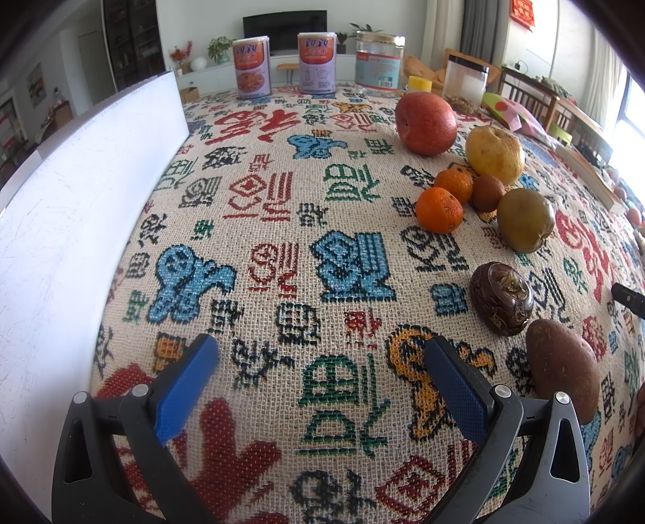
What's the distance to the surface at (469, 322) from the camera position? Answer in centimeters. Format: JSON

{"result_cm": 11.7}

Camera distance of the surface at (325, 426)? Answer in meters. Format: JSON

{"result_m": 0.091}

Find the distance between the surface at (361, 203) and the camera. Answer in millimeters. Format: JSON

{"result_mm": 174}

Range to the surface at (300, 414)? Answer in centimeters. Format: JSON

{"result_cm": 9.5}

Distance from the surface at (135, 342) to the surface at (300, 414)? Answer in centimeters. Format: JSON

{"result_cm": 10.1}

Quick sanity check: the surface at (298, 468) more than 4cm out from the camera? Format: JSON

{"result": true}

